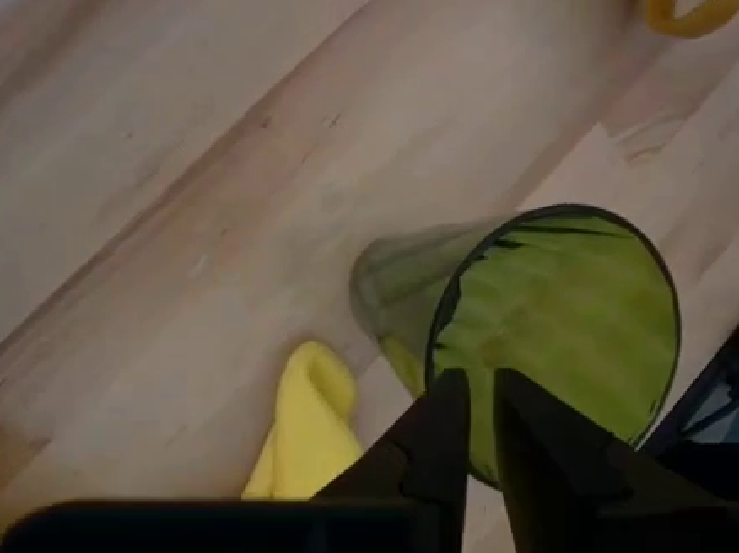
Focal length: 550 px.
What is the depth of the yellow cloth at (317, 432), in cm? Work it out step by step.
Real size ≈ 4.7 cm
Opposite edges: (274, 418), (358, 445)
Size in the image = √((358 - 274)² + (445 - 418)²) = 88 px
Distance = focal length × real size / size in the image = 550 × 4.7 / 88 = 29.4 cm
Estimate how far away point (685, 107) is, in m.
0.36
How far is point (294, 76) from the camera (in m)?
0.27
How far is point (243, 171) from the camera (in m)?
0.27
